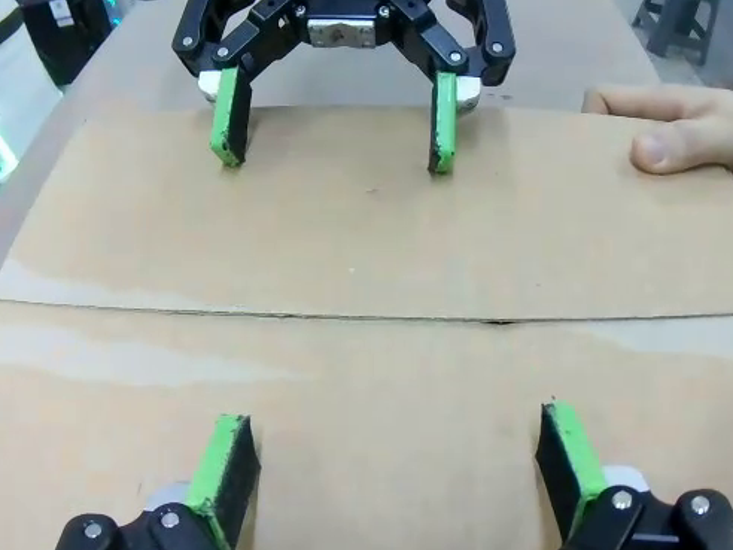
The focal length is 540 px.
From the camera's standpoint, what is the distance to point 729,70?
192.8 centimetres

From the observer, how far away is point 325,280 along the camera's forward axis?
7.72 inches

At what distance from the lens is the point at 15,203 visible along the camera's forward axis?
0.38 m

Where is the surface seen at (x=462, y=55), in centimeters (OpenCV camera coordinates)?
(4.0, -9.2, 21.1)

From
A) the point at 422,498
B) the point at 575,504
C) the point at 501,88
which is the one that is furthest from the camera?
the point at 501,88

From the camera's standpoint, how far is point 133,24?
1.776 feet

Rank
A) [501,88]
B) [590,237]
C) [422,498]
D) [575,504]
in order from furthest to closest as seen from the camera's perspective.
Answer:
1. [501,88]
2. [590,237]
3. [422,498]
4. [575,504]

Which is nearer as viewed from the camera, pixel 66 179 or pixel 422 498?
pixel 422 498

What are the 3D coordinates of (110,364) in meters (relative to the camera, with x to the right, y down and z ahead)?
(-0.092, 0.032, 0.178)

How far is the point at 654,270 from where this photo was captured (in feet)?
0.64

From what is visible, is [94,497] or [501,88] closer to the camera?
[94,497]

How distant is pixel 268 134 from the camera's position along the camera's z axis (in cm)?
24.6

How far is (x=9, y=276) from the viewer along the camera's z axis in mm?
201

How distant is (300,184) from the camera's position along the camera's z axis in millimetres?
226

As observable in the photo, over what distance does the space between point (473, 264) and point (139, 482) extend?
14.0 cm

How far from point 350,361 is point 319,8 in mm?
159

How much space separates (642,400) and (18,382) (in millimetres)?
226

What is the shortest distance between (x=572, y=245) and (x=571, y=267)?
12 millimetres

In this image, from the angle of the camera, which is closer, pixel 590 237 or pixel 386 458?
pixel 386 458

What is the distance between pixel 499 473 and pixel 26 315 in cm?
18.9

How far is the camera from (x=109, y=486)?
15.2 centimetres

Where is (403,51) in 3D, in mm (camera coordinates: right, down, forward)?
(17, -107, 242)

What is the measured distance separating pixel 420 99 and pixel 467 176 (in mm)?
226
